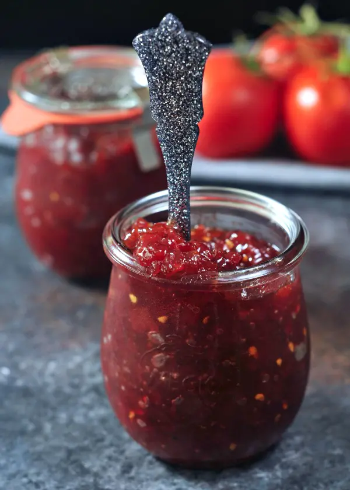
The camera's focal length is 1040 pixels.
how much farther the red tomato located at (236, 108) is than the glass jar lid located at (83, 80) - 0.08 m
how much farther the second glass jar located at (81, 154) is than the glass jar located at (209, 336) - 0.10 m
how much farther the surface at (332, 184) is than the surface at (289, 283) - 0.20 m
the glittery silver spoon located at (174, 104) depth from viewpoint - 0.33 m
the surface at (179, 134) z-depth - 0.34 m
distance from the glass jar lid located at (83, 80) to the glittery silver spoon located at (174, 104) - 0.17 m
